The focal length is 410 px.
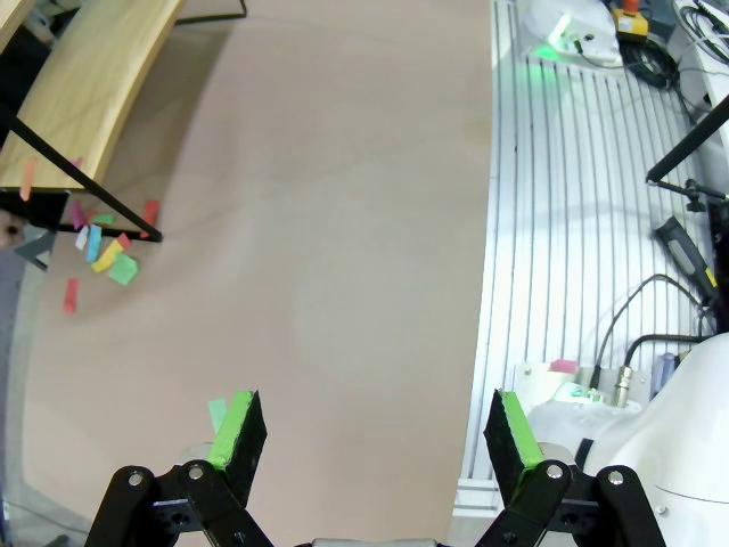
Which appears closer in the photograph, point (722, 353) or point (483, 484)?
point (722, 353)

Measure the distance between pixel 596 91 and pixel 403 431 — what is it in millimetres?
742

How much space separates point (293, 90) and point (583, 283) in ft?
1.734

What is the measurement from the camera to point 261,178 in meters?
0.495

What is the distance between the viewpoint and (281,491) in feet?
1.349

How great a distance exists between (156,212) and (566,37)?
80.9 centimetres

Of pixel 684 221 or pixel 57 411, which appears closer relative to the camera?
pixel 57 411

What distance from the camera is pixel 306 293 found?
46.1 centimetres

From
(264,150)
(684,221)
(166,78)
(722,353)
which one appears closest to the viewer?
(722,353)

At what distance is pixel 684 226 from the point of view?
0.623m

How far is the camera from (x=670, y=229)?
58.1cm

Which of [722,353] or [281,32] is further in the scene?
[281,32]

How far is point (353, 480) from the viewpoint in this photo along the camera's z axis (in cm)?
41.5

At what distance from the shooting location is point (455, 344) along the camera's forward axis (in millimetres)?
447

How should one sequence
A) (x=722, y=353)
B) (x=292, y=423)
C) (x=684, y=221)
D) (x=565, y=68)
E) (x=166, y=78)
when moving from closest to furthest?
(x=722, y=353) < (x=292, y=423) < (x=166, y=78) < (x=684, y=221) < (x=565, y=68)

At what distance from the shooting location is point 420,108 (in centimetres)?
51.5

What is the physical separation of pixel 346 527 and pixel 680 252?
0.677 metres

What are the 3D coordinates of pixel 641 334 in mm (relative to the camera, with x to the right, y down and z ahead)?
(448, 88, 576)

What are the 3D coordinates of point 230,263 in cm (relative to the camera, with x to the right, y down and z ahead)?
(-16.4, -2.0, 47.1)

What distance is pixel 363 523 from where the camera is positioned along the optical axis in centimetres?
40.3

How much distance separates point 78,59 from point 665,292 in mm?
951

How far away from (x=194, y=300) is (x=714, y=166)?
1018 millimetres

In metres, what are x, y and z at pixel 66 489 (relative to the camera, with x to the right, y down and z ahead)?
(-0.416, 0.286, 0.404)
